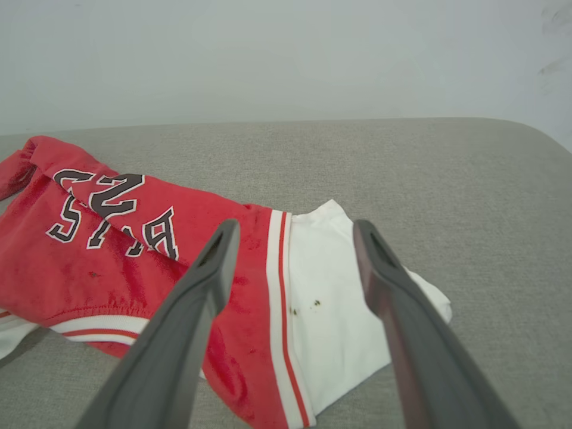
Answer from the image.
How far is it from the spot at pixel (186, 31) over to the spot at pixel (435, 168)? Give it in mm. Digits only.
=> 475
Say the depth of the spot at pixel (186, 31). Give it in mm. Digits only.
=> 505
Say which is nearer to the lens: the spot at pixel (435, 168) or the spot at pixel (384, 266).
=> spot at pixel (384, 266)
